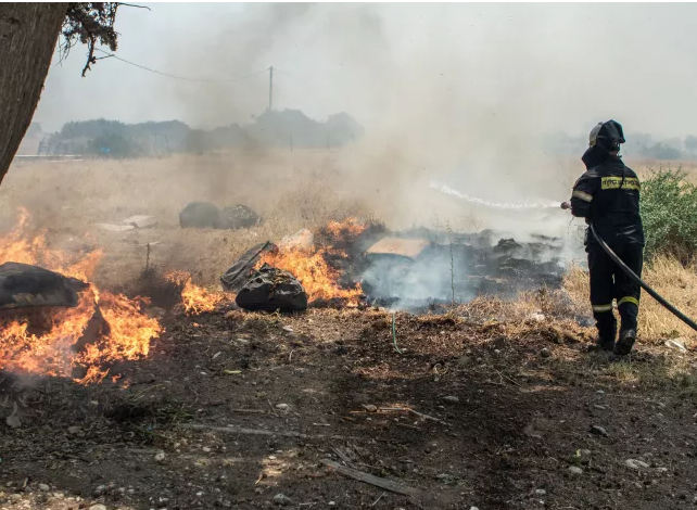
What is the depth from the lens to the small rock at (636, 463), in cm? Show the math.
Edges: (624, 462), (648, 466)
Actual size across the view ≈ 15.2 cm
Apparent size = √((648 − 624)² + (466 − 462)²) = 24 px
Focal length ≈ 510 px
Distance from the camera = focal length × actual size / apparent size = 510 × 15.2 / 24 = 323.0 cm
